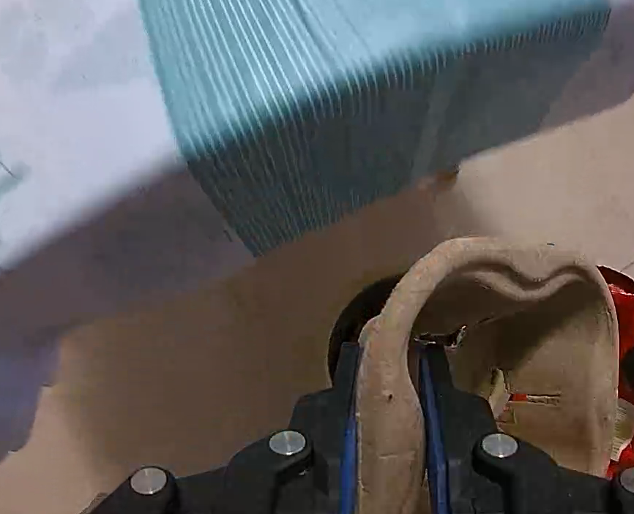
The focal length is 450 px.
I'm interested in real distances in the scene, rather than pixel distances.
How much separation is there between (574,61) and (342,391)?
23.8 centimetres

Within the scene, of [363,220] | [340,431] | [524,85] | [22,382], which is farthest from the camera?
[363,220]

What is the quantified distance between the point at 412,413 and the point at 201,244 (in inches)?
6.68

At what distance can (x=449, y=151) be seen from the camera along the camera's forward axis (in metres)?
0.267

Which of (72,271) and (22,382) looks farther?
(22,382)

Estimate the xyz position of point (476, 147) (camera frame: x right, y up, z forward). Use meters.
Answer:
(0.105, 0.074, 0.281)

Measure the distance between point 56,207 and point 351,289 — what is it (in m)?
0.666

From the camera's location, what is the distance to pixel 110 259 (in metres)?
0.198

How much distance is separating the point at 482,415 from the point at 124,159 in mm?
150

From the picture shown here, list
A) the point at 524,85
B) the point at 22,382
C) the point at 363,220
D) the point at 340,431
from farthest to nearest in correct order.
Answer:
the point at 363,220
the point at 22,382
the point at 524,85
the point at 340,431

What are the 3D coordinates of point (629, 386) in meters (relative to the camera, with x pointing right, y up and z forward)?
(0.122, -0.053, 0.142)

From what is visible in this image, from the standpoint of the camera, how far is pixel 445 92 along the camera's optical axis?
198 millimetres

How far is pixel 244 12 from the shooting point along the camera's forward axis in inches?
6.82

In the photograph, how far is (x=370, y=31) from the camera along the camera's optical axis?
166 mm

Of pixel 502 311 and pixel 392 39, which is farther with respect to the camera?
pixel 392 39

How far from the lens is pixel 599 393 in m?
0.110

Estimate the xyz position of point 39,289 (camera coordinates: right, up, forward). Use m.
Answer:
(-0.136, -0.016, 0.189)

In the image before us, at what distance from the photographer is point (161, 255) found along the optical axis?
0.219m

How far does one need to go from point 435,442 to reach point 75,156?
0.168 metres

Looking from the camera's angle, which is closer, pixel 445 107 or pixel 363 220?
pixel 445 107

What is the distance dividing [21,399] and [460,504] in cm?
33.9

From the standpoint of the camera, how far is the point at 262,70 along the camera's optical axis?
0.165m

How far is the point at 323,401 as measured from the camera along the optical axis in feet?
0.293
